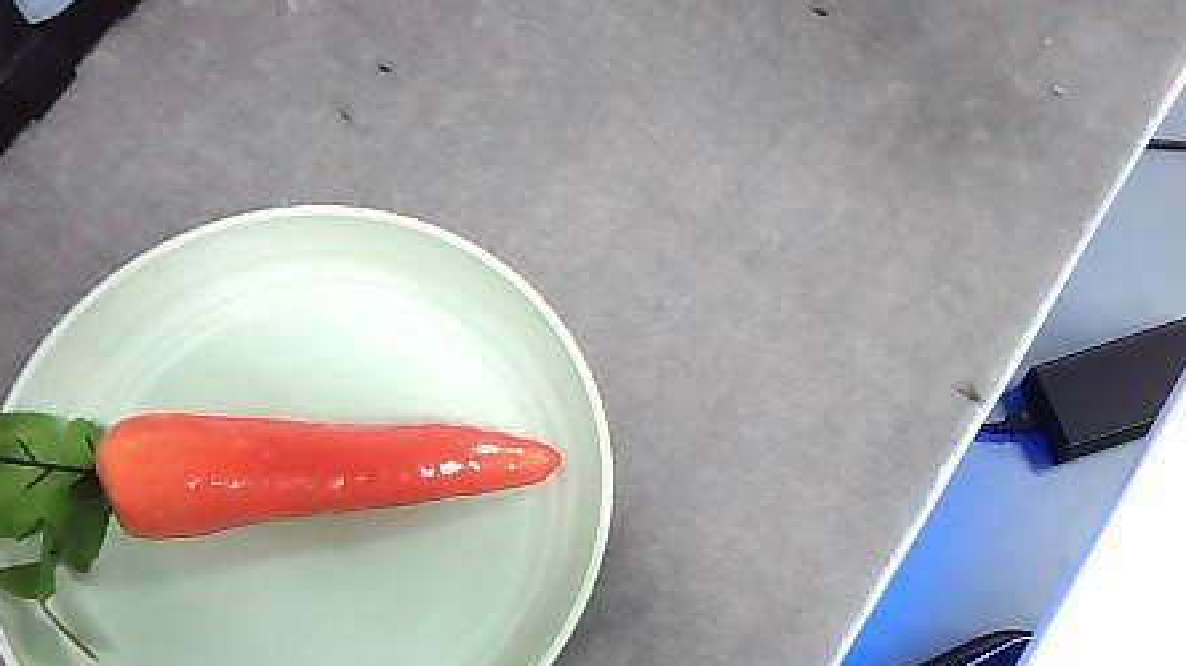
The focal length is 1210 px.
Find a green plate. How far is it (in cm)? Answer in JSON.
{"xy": [294, 664], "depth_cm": 38.5}
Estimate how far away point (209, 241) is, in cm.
40.9
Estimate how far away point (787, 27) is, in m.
0.453
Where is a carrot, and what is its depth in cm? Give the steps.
Pixel: (182, 472)
Endpoints: (97, 475), (547, 475)
Size in the image = 547 - 97 = 450 px
Real size ≈ 13.4 cm
Distance from the camera = focal length × real size / size in the image = 1210 × 13.4 / 450 = 36.0 cm
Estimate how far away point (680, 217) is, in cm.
43.3
